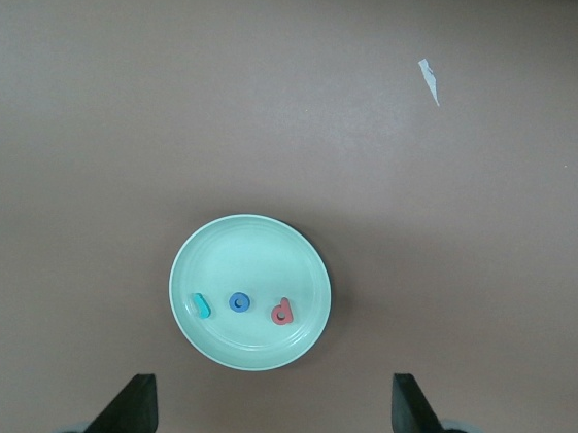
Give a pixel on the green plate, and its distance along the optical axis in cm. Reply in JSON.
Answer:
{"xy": [247, 246], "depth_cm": 49.6}

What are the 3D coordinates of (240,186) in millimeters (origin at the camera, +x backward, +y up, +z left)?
(-491, 36, 59)

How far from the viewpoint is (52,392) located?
56.1 cm

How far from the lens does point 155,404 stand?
0.485 ft

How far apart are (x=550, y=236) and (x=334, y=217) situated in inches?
10.04

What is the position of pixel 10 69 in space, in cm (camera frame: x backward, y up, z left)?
(-50.3, 18.0, 34.0)

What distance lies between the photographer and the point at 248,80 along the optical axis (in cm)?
47.3

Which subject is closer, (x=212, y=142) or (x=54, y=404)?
(x=212, y=142)

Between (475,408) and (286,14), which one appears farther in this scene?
(475,408)

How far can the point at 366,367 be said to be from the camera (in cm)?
50.4

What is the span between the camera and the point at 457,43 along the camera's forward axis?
44.1 cm

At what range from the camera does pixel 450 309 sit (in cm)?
48.1

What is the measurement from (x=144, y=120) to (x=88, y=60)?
9.8cm

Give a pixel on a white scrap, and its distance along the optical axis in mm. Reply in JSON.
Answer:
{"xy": [431, 80], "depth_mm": 450}

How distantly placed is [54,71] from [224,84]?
8.33 inches

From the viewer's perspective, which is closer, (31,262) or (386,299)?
(386,299)

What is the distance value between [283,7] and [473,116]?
0.25 m

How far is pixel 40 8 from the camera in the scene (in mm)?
488

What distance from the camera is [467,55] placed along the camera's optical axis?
0.44 meters
